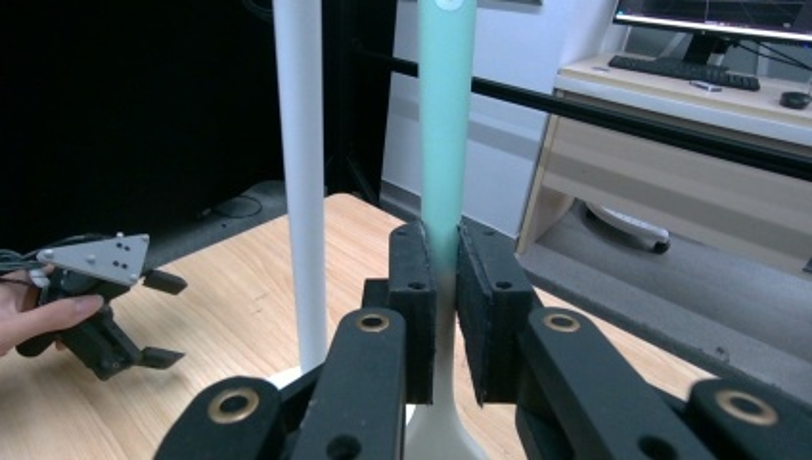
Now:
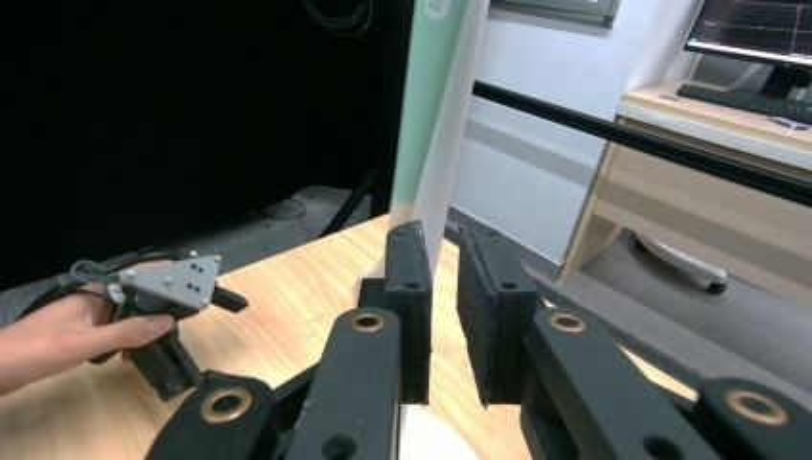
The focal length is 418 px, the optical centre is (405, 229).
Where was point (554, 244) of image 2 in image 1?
[508, 218]
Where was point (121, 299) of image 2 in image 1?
[45, 284]
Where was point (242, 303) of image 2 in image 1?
[180, 284]
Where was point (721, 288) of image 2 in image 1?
[664, 247]
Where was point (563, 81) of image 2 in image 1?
[503, 59]
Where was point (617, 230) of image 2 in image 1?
[568, 202]
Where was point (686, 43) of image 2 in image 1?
[614, 16]
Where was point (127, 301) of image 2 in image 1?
[52, 286]
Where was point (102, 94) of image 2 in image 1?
[26, 98]
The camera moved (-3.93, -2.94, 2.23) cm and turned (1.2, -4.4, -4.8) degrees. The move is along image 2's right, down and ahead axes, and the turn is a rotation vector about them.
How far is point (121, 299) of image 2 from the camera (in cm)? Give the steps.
Match in image 1: (45, 284)
Lens distortion: small
Without the rotation = (45, 284) rotated by (-1.2, 4.4, 4.8) degrees = (93, 262)
Shift in y = 262 - 299 = -37 px
Pixels from centre = 262 - 229 = 33 px
Depth = (focal length * move down - pixels from centre * move ahead) / shift = (418 * (-2.94) - 33 * 2.23) / (-37) = (-1228.92 - 73.59) / (-37) = -1302.51 / (-37) = 35.2 cm
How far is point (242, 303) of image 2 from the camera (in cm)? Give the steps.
Match in image 1: (180, 284)
Lens distortion: small
Without the rotation = (180, 284) rotated by (-1.2, 4.4, 4.8) degrees = (215, 274)
Shift in y = 274 - 303 = -29 px
Pixels from centre = 274 - 229 = 45 px
Depth = (focal length * move down - pixels from centre * move ahead) / shift = (418 * (-2.94) - 45 * 2.23) / (-29) = (-1228.92 - 100.35) / (-29) = -1329.27 / (-29) = 45.8 cm
